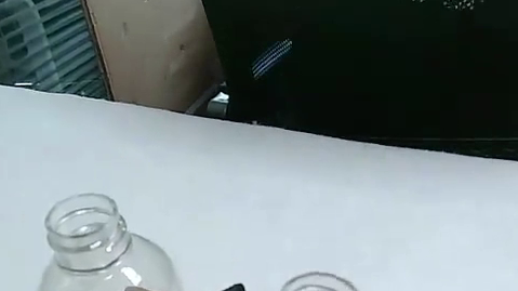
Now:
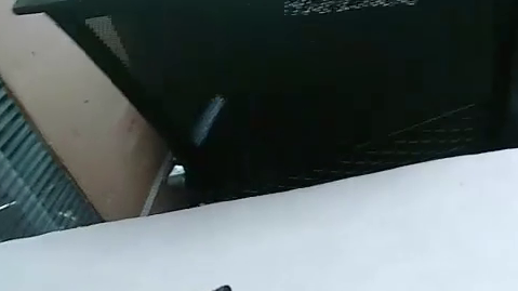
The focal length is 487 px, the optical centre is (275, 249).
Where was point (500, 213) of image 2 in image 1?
out of view
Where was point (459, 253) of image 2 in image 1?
[509, 259]
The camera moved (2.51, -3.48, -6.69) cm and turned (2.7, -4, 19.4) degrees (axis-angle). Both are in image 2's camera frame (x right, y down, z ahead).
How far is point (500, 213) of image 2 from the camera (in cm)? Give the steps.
In image 1: out of view, so can't triangulate
Depth by eye ≈ 37.2 cm
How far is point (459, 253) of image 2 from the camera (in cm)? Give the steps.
In image 1: (509, 259)
Lens distortion: small
With the camera's turn undone = (509, 259) rotated by (-2.7, 4, -19.4) degrees = (545, 195)
Shift in x = 545 - 459 = 86 px
Pixels from centre = 545 - 275 = 270 px
Depth = (focal length * move right - pixels from centre * move ahead) / shift = (487 * 2.51 - 270 * (-6.69)) / 86 = (1222.37 - (-1806.3)) / 86 = 3028.67 / 86 = 35.2 cm
